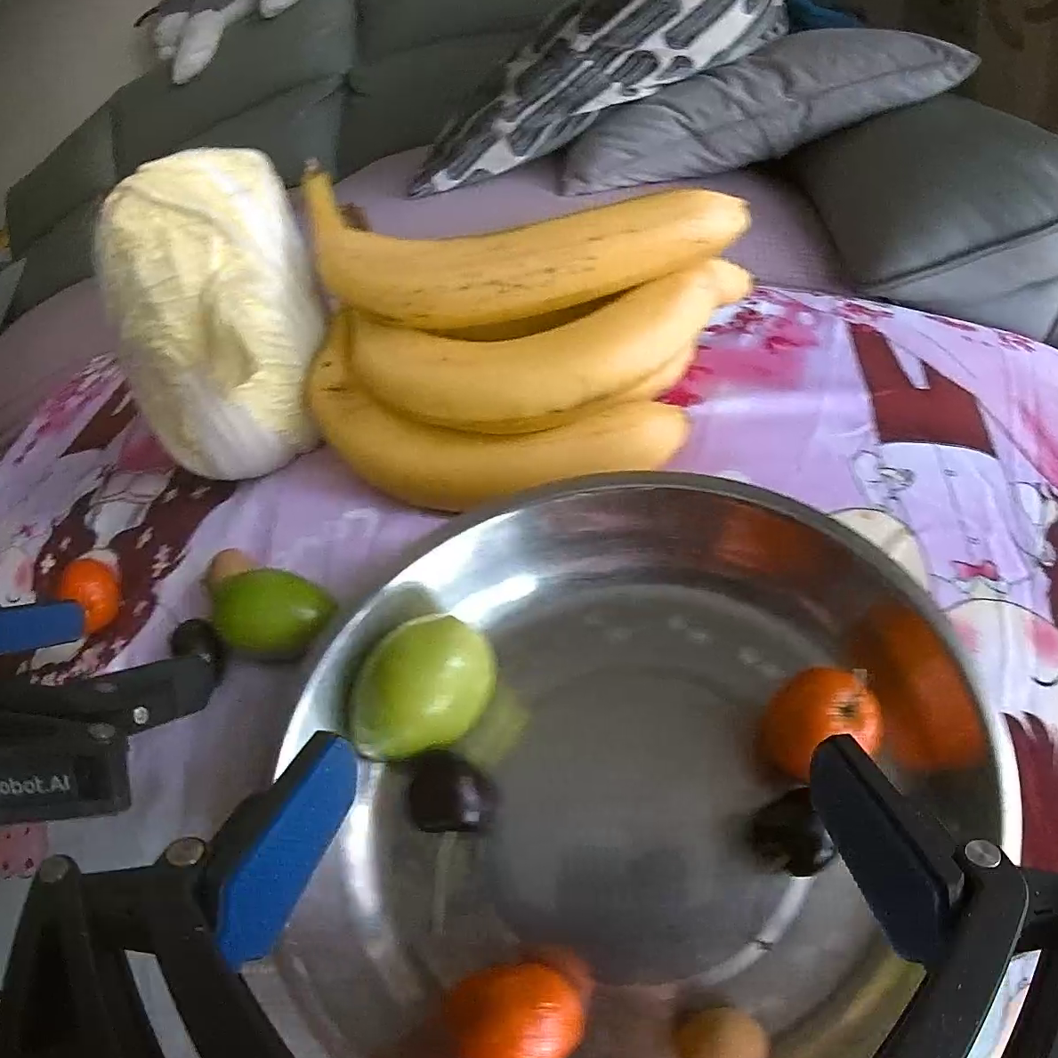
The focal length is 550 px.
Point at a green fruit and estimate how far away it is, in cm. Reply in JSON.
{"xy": [422, 689], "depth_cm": 15.8}
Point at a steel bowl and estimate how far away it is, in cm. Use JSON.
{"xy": [644, 613], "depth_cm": 20.1}
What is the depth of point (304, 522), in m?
0.236
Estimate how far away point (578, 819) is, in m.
0.165
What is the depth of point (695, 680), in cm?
18.7
